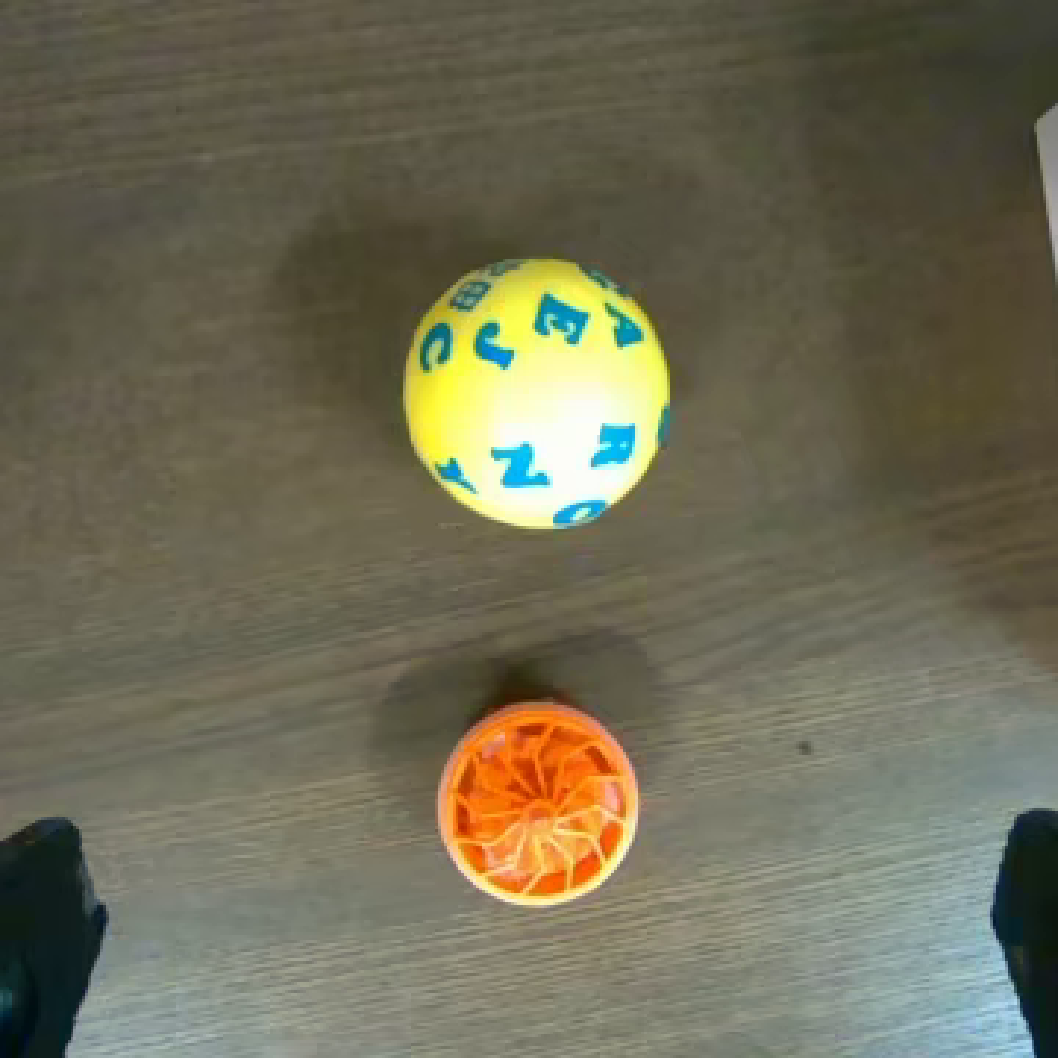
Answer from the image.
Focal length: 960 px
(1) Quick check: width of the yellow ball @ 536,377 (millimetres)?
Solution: 62 millimetres.
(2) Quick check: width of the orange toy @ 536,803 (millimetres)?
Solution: 51 millimetres.
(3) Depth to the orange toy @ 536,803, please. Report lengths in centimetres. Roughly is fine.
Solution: 24 centimetres.
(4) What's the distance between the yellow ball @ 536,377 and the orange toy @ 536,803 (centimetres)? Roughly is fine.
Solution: 11 centimetres.
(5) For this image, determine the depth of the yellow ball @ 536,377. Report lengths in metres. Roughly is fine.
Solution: 0.21 metres.
